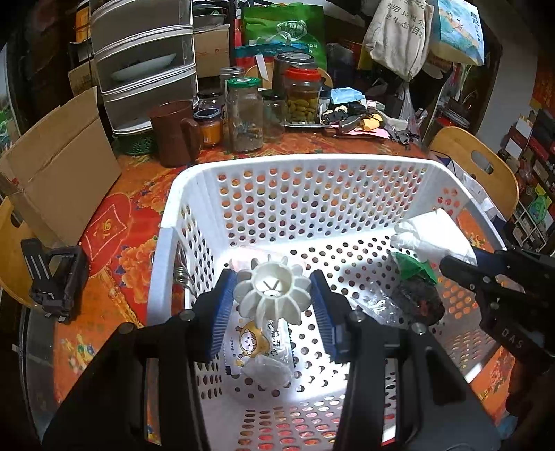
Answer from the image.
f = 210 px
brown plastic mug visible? Yes.
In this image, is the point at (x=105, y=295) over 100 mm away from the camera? Yes.
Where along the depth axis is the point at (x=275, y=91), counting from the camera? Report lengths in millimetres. 391 mm.
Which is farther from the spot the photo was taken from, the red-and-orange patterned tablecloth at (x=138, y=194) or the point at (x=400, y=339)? The red-and-orange patterned tablecloth at (x=138, y=194).
